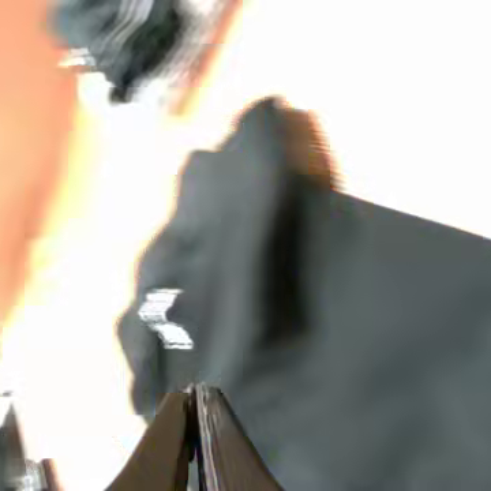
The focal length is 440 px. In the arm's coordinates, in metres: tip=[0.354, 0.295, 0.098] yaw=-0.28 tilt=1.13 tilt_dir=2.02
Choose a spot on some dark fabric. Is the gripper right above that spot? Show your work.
Dark fabric: at (415, 353)
Going straight down, the gripper lands at: (440, 401)
Offset right in the picture ≈ -0.005 m
Offset up in the picture ≈ 0.016 m
Picture right, in the arm's axes = (cos(yaw), sin(yaw)) = (cos(-0.28), sin(-0.28)) = (0.961, -0.276)
Picture up, in the arm's axes = (-sin(yaw), cos(yaw)) = (0.276, 0.961)
Move = offset right · picture right + offset up · picture up = -0.005 · (0.961, -0.276) + 0.016 · (0.276, 0.961) = (0.000, 0.017) m
Target = tip + move = (0.354, 0.295) + (0.000, 0.017) = (0.354, 0.312) m
Length of the move = √(0.000² + 0.017²) = 0.017 m
Lined up (within 0.02 m)? 0.017 < 0.02, so yes
